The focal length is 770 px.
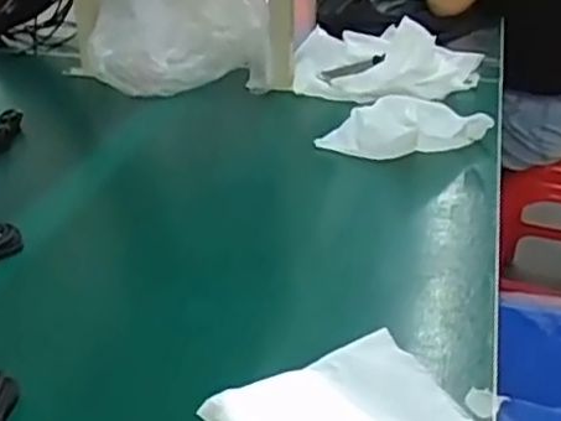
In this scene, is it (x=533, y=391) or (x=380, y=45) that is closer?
(x=380, y=45)

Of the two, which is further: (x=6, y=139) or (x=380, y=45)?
(x=380, y=45)

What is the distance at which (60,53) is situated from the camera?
1.550m

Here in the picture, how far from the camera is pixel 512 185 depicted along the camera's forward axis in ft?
5.646

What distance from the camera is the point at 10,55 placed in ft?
4.869

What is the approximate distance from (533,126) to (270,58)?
2.058 feet

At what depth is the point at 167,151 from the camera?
114.5 cm

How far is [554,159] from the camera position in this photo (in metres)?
1.673

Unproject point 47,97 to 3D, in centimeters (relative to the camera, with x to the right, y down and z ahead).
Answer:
(-45.2, -22.0, 147.4)

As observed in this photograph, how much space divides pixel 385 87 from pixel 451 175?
0.803 feet

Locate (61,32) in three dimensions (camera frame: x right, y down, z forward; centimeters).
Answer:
(-45.3, -36.7, 156.8)

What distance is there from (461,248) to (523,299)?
0.823 meters

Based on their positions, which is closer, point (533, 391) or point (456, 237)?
point (456, 237)

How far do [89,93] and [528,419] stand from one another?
1.063 m

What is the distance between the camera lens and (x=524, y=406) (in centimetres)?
155.8

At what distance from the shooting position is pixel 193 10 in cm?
130.4

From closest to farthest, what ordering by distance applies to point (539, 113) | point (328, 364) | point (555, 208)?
point (328, 364) < point (539, 113) < point (555, 208)

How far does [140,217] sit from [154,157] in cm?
12.2

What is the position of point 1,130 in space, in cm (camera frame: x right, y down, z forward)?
(-39.6, -11.4, 107.5)

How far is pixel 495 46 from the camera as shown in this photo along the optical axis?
1.451m

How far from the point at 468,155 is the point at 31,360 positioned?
22.56 inches

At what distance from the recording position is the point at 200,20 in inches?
51.68

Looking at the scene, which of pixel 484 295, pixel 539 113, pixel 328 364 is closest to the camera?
pixel 328 364
